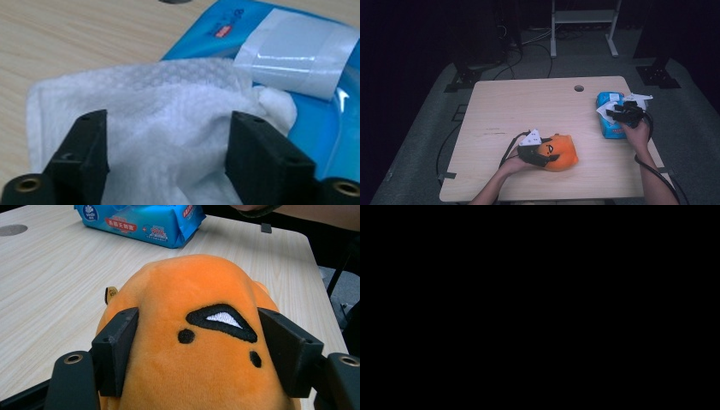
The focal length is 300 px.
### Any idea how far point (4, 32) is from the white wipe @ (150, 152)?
22.1 cm

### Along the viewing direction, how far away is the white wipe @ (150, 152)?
10.5 cm

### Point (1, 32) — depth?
24.8 cm

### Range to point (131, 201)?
9.5 cm

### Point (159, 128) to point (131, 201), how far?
3.4 cm

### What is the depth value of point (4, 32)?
24.8 cm

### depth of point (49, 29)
25.5 cm

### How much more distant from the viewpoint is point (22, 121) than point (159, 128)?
7.1 cm

